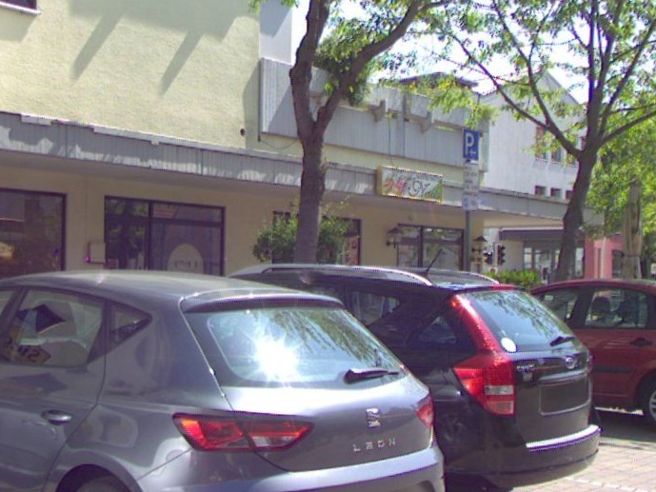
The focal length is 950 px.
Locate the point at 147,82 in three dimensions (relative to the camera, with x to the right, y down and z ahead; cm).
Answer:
(-312, -273, 1612)

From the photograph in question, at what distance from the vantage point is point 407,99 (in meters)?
22.1

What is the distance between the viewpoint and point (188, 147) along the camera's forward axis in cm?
1402

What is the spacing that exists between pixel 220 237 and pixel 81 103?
3979mm

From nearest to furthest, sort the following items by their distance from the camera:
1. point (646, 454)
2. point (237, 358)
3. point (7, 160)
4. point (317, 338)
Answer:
point (237, 358)
point (317, 338)
point (646, 454)
point (7, 160)

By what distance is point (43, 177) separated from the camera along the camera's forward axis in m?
14.4

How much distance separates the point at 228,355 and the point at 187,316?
14.4 inches

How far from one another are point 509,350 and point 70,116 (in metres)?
10.7

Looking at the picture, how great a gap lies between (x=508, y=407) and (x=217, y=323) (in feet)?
8.10

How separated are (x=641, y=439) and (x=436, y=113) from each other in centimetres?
1384

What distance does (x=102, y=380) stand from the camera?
392cm

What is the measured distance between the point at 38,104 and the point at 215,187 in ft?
13.5

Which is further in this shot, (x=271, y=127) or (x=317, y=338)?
(x=271, y=127)

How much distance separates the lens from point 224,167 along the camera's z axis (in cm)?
1464

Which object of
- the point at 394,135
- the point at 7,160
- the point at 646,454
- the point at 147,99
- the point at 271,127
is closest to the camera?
the point at 646,454

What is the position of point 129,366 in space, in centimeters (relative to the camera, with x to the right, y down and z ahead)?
(-83, 49, 386)

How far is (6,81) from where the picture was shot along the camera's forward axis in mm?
13864

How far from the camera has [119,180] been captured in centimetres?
1560

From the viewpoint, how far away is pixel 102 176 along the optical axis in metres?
15.4

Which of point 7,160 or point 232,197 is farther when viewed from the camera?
point 232,197

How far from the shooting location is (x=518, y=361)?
569 centimetres

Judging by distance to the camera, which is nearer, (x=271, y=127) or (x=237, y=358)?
(x=237, y=358)

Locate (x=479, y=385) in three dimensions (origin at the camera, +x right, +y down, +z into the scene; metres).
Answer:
(0.85, 0.79, 5.80)
